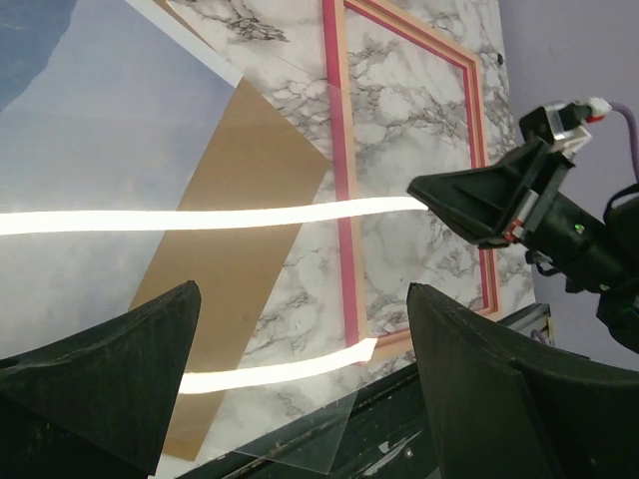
How much further from the lens than the surface at 223,158 is the surface at 556,302? Round it. Answer in a sentence.
Depth difference is 44 centimetres.
depth check: the surface at 239,434 vs the surface at 328,70, which is farther
Tell me briefly.
the surface at 328,70
Please compare the surface at 420,64 and the surface at 257,308 and say which is nearer to the camera. Answer in a sentence.
The surface at 257,308 is nearer.
In this image, is the surface at 215,351 over 50 centimetres away from the camera? Reply YES or NO.
NO.
